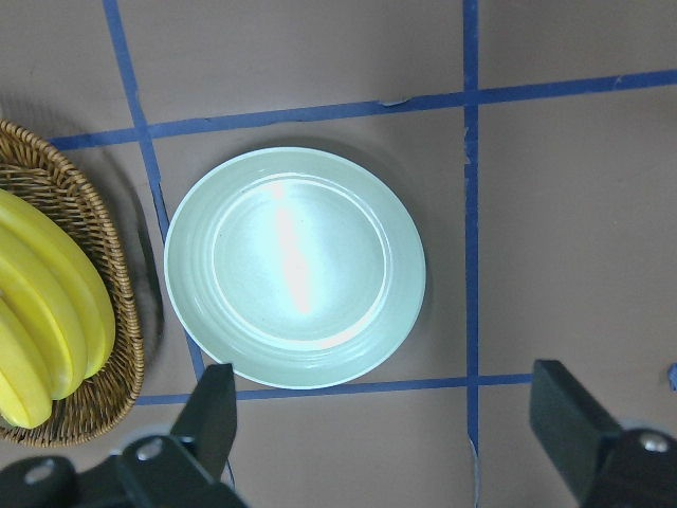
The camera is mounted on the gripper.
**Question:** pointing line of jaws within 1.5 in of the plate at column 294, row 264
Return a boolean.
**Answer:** False

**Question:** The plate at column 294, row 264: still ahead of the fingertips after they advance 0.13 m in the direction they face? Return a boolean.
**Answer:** True

